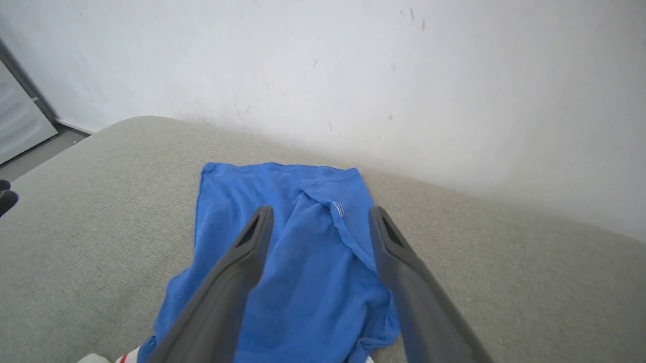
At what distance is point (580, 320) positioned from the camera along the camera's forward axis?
22.6 cm

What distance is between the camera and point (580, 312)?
231 millimetres

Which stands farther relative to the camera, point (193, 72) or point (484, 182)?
point (193, 72)

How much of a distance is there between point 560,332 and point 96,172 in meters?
0.643

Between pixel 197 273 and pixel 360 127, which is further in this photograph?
pixel 360 127

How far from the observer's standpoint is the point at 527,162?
40.0cm

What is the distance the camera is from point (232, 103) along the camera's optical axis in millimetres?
655

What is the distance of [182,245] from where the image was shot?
11.39 inches

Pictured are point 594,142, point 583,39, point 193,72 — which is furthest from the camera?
point 193,72

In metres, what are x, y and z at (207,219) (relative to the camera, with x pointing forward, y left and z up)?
(0.292, 0.132, -0.046)

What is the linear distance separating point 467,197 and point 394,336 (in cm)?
22.7

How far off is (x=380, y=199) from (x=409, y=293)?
0.913 ft

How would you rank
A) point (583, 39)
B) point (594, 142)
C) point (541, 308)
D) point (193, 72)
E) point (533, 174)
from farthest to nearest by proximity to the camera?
1. point (193, 72)
2. point (533, 174)
3. point (594, 142)
4. point (583, 39)
5. point (541, 308)

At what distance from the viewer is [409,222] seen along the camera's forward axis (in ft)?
1.025

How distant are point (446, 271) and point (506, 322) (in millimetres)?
65

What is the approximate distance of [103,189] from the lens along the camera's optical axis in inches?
14.53

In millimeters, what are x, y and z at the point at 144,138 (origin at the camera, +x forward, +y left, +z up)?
(482, 343, 83)

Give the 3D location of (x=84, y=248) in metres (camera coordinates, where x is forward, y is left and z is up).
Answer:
(0.296, 0.290, -0.083)

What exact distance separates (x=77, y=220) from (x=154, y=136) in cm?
20.9

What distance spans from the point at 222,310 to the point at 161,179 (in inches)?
14.99

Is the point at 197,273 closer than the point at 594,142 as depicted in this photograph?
Yes

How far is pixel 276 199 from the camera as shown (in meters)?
0.322

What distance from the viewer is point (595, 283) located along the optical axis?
0.254m
